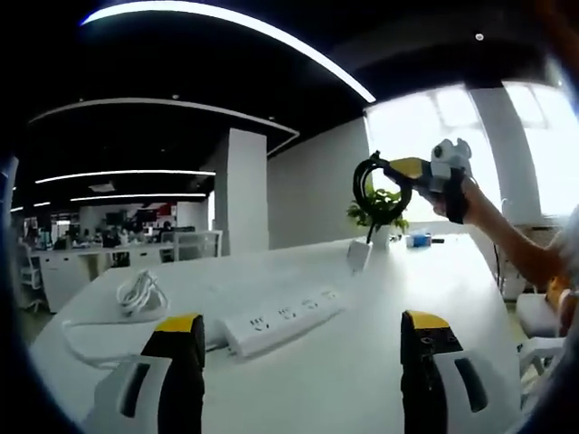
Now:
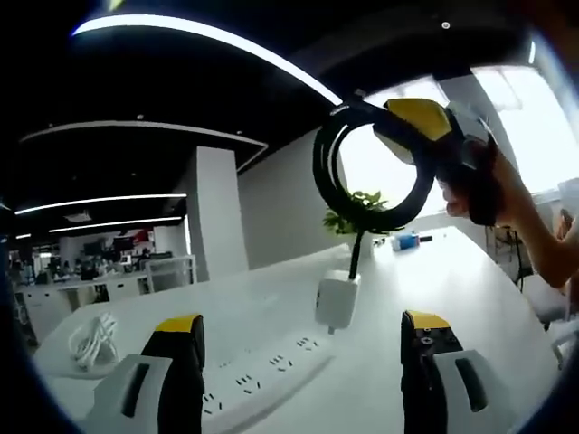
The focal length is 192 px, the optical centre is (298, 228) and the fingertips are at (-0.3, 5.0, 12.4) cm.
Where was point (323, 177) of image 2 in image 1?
[357, 190]
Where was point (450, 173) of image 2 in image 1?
[428, 191]
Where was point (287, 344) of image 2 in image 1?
[295, 301]
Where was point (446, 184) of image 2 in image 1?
[429, 196]
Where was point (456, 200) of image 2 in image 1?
[436, 205]
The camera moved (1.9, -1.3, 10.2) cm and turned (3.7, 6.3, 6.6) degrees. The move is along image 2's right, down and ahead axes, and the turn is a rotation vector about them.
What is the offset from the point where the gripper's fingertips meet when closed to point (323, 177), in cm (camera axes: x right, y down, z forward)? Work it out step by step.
Match in image 1: (357, 190)
Lens distortion: too large to triangulate
Estimated depth ≈ 14.6 cm
Right of the camera = (x − centre x) × depth ÷ focal length = (323 − 298) × 14.6 ÷ 192 = 1.9 cm
Down from the camera = (y − centre y) × depth ÷ focal length = (177 − 228) × 14.6 ÷ 192 = -3.9 cm
Offset = (right, down, depth) − fingertips = (1.9, -3.9, 14.6) − (-0.3, 5.0, 12.4) = (2.2, -8.9, 2.2) cm
Between the fingers? no
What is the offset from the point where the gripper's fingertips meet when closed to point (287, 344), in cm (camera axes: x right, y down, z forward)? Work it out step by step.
Match in image 1: (295, 301)
Lens distortion: too large to triangulate
Estimated depth ≈ 20.2 cm
Right of the camera ≈ -1.4 cm
Down from the camera ≈ 14.0 cm
Offset = (right, down, depth) − fingertips = (-1.4, 14.0, 20.2) − (-0.3, 5.0, 12.4) = (-1.1, 9.0, 7.8) cm
Between the fingers? no
